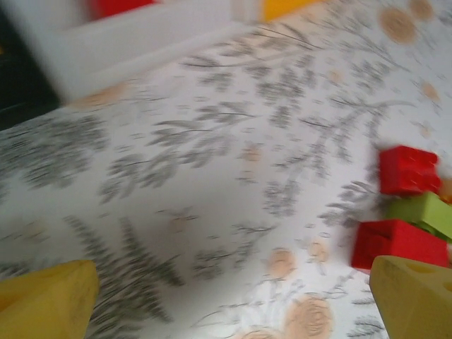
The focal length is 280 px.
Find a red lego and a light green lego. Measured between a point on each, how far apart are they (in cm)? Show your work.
Red lego: pixel (407, 167), depth ≈ 18.4 cm
Light green lego: pixel (424, 211), depth ≈ 16.5 cm
Gap across the image ≈ 2.7 cm
Depth gap = 18.4 - 16.5 = 1.9 cm
Distance = √(gap across the image² + depth gap²) = √(2.7² + 1.9²) = 3.3 cm
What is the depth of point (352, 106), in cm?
21.0
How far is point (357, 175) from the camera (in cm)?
19.6
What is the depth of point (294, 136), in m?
0.191
